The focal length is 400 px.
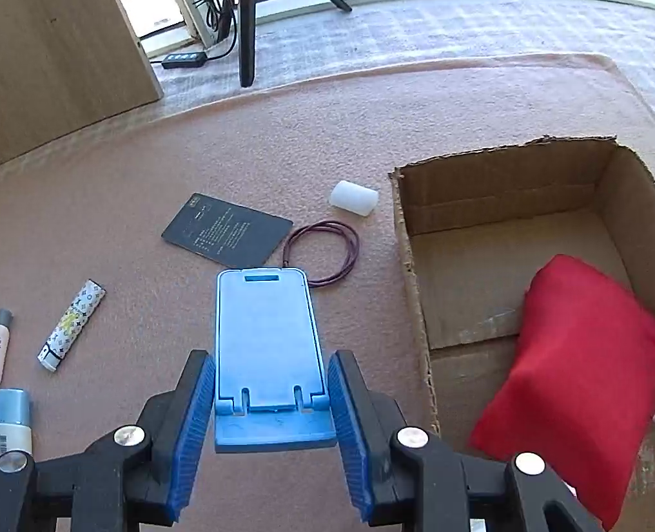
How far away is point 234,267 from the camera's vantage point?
0.898ft

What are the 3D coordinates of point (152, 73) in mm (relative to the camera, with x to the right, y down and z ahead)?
(-199, -229, 395)

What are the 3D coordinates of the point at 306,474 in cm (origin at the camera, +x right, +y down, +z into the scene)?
(-0.8, 11.5, 19.9)

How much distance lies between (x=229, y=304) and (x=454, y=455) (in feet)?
0.28

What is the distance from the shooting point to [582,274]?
0.600ft

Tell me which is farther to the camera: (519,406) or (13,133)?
(13,133)

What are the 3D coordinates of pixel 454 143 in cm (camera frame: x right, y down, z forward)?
(10.5, -9.6, 29.9)

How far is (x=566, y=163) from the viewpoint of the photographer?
0.705ft

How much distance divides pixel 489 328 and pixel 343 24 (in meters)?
0.40

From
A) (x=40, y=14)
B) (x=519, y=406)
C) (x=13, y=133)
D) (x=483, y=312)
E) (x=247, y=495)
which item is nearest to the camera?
(x=519, y=406)

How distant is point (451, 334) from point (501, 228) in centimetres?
8.3

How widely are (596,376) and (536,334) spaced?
3.8 centimetres

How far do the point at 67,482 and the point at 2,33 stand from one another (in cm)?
52.6

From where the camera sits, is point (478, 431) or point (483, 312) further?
point (483, 312)

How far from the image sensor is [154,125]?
0.38 m

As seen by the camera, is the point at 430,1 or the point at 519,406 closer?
the point at 519,406

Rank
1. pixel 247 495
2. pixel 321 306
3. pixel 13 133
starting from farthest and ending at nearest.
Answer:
1. pixel 13 133
2. pixel 321 306
3. pixel 247 495

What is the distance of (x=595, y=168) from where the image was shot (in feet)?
0.71

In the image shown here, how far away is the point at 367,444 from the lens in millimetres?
78

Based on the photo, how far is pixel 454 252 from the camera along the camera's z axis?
247 mm

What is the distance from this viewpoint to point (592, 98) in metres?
0.31

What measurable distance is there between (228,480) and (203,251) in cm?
16.3

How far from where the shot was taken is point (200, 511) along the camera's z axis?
0.632 ft
